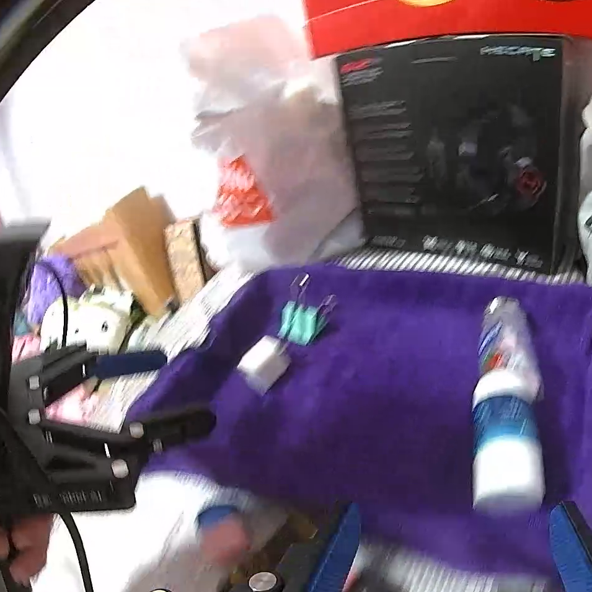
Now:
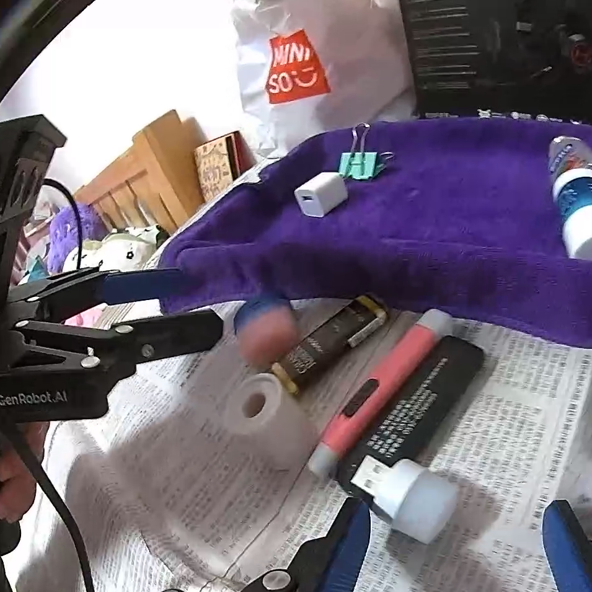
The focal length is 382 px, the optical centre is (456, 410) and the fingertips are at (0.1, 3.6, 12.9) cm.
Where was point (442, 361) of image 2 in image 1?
[363, 591]
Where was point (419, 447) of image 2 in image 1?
out of view
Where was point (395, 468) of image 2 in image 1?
out of view
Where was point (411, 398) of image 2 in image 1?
out of view
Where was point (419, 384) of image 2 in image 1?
out of view
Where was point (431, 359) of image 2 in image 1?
[355, 589]
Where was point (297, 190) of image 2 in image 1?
[239, 366]
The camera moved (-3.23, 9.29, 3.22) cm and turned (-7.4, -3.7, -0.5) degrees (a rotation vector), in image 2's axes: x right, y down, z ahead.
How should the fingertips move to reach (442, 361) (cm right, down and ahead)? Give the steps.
In image 1: (363, 591)
Lens distortion: too large to triangulate
Depth by eye ≈ 15.5 cm
Right of the camera = (x − centre x) × depth ÷ focal length = (442 − 456) × 15.5 ÷ 382 = -0.6 cm
Down from the camera = (y − centre y) × depth ÷ focal length = (361 − 410) × 15.5 ÷ 382 = -2.0 cm
Offset = (right, down, depth) − fingertips = (-0.6, -2.0, 15.5) − (0.1, 3.6, 12.9) = (-0.7, -5.6, 2.6) cm
Between the fingers? no
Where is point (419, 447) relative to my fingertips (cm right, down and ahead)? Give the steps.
In image 1: out of view, so can't triangulate
Depth by eye ≈ 14.2 cm
Right of the camera = (x − centre x) × depth ÷ focal length = (419 − 456) × 14.2 ÷ 382 = -1.4 cm
Down from the camera = (y − centre y) × depth ÷ focal length = (447 − 410) × 14.2 ÷ 382 = 1.4 cm
Offset = (right, down, depth) − fingertips = (-1.4, 1.4, 14.2) − (0.1, 3.6, 12.9) = (-1.5, -2.2, 1.3) cm
Between the fingers? no
